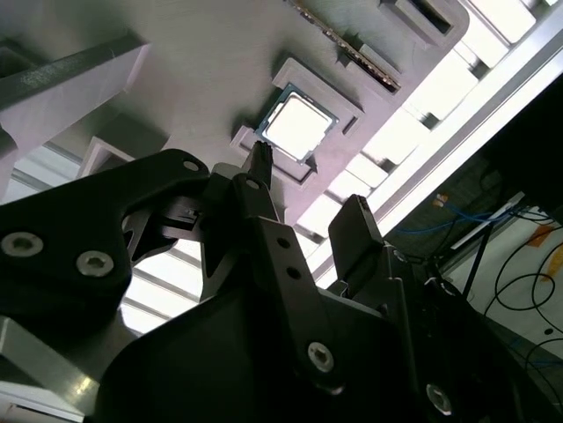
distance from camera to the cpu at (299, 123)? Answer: 0.208 metres
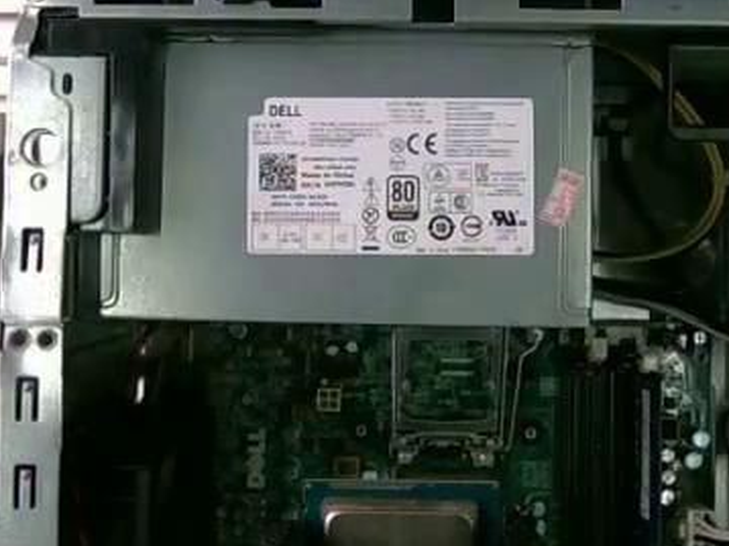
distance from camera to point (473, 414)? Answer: 0.359 metres
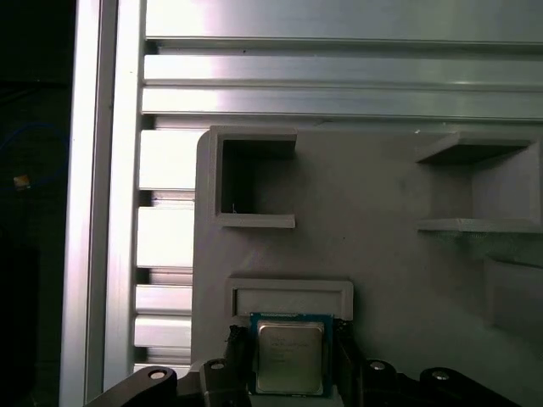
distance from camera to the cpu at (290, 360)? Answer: 0.147 metres
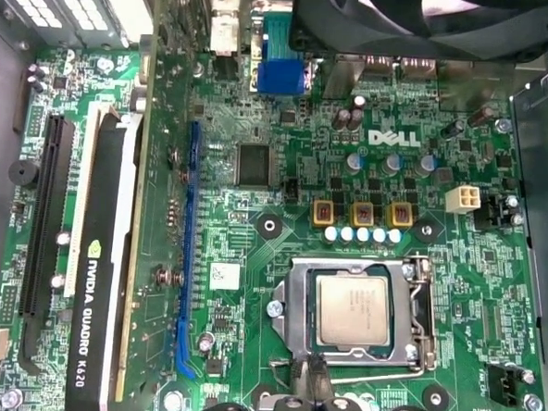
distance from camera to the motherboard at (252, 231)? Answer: 0.170 metres
